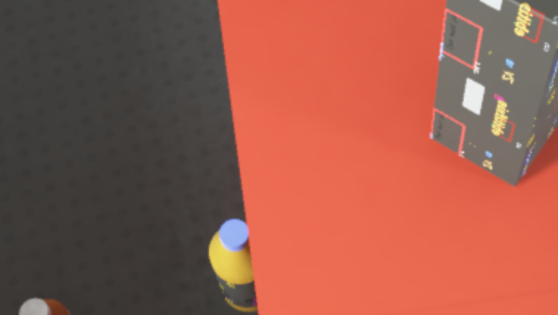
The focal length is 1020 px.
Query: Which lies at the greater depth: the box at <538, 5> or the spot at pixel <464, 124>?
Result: The spot at pixel <464, 124>
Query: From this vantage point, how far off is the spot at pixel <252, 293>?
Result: Around 111.2 cm
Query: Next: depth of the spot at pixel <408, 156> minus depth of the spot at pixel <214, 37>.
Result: Around -68.3 cm
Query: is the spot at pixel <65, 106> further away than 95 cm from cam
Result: Yep
